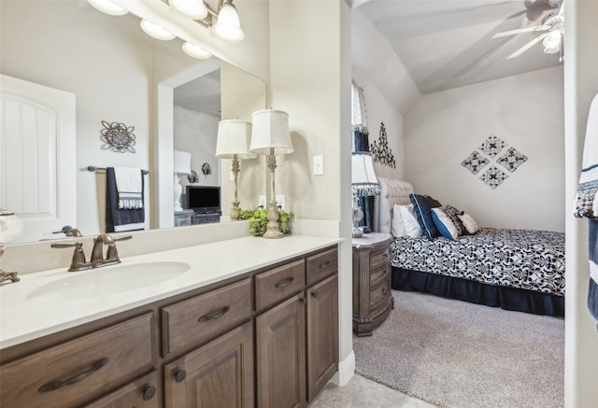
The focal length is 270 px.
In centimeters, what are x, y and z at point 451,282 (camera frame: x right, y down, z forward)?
(165, 85, 293)

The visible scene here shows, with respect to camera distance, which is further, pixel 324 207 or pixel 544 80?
pixel 544 80

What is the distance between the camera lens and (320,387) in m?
1.42

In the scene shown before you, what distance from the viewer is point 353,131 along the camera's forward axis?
3098mm

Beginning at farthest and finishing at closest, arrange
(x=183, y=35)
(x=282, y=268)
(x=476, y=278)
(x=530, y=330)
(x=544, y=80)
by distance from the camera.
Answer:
(x=544, y=80)
(x=476, y=278)
(x=530, y=330)
(x=183, y=35)
(x=282, y=268)

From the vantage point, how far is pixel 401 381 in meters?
1.63

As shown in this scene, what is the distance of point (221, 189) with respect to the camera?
1.74 meters

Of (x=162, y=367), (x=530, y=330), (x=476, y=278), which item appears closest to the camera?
(x=162, y=367)

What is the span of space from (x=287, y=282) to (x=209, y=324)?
1.33 ft

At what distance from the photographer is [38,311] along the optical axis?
625mm

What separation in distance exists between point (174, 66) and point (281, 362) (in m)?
1.55

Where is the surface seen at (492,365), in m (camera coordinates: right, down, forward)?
(1.27, 1.06, 1.78)

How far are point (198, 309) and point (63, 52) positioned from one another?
1.12 meters

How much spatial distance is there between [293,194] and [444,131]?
3.96m

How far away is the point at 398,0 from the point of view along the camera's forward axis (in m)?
2.41

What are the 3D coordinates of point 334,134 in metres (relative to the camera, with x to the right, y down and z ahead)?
(0.21, -0.42, 1.65)

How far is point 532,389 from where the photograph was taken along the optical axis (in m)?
1.56

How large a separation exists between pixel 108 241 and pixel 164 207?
369mm

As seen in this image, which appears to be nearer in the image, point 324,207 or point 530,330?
point 324,207

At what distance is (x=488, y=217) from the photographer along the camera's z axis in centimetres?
435

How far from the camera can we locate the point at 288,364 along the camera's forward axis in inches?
47.1

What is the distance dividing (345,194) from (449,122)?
12.9ft

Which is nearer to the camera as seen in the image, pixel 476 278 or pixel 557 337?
pixel 557 337
